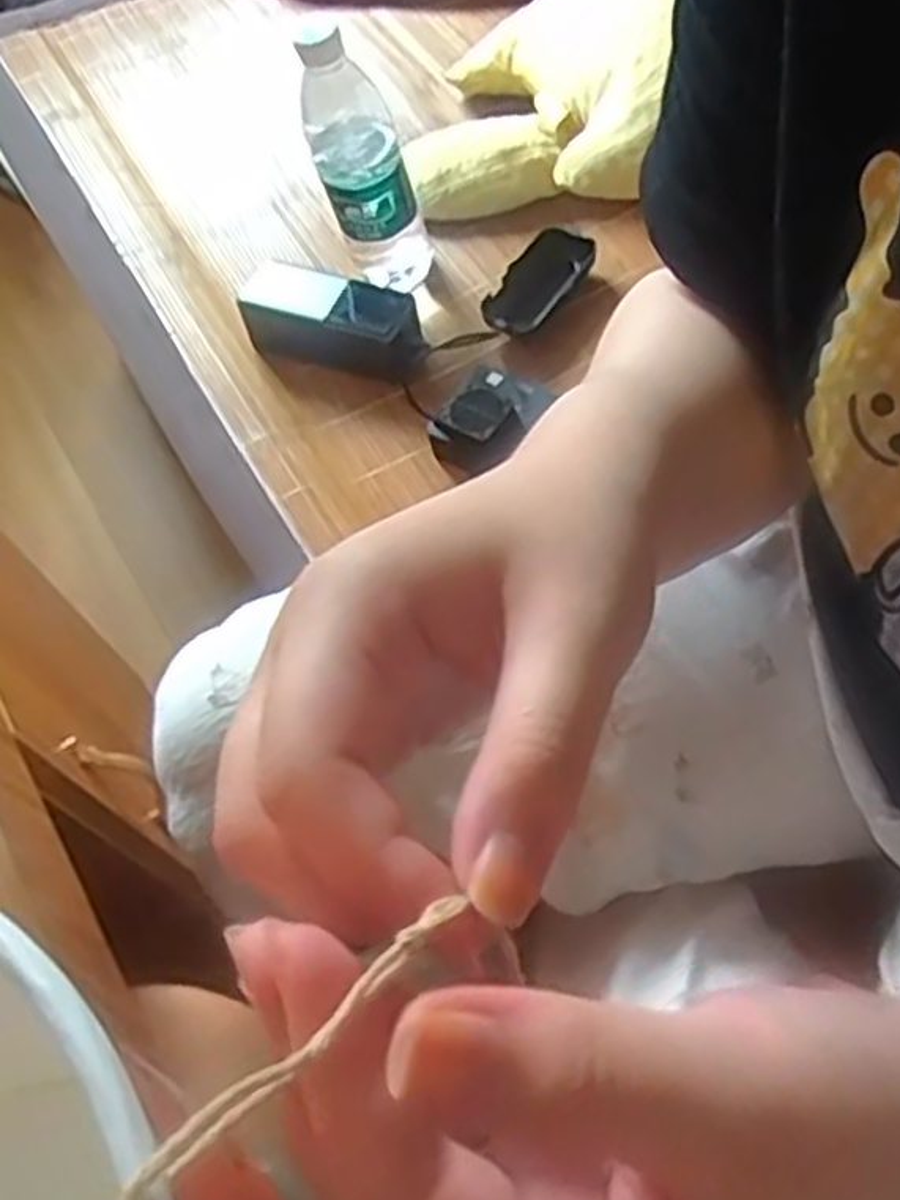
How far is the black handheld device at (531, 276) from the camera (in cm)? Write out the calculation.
Opposite edges: (581, 235), (493, 330)
True span ≈ 10.3 cm
Span in pixels = √((581 − 493)² + (330 − 235)²) = 129 px
Focal length ≈ 1080 px
Distance = focal length × true span / span in pixels = 1080 × 10.3 / 129 = 86.2 cm
